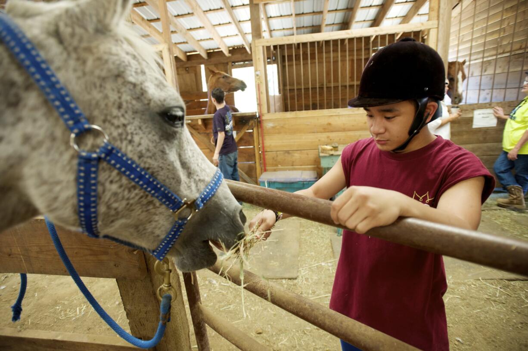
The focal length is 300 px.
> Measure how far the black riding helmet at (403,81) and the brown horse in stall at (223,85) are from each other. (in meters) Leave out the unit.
3.36
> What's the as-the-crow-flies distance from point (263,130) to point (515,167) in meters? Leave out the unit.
2.18
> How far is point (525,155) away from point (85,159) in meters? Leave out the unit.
3.00
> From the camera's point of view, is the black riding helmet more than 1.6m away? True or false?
false
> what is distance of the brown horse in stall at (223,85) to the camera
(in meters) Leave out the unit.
3.87
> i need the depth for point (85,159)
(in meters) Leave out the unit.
0.60
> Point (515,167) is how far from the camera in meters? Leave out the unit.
2.45
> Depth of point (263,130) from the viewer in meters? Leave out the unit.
2.93
